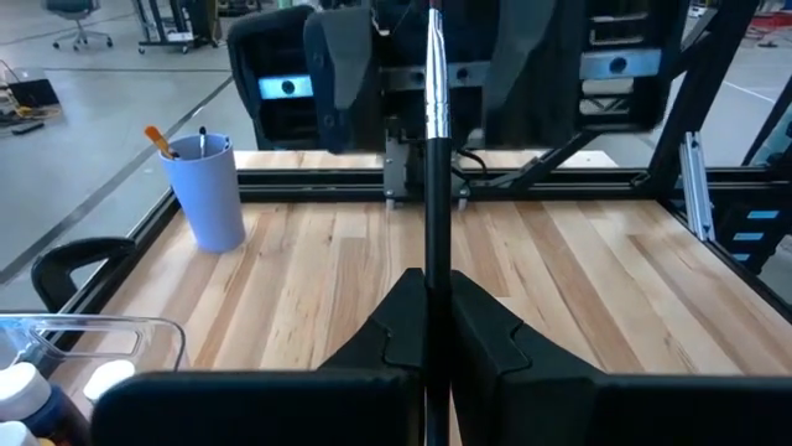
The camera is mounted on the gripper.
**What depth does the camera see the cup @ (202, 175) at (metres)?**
The cup @ (202, 175) sits about 0.436 m away.

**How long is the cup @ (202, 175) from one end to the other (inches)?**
It comes to about 5.6 in.

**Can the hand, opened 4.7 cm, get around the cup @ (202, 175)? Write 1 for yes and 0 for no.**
0

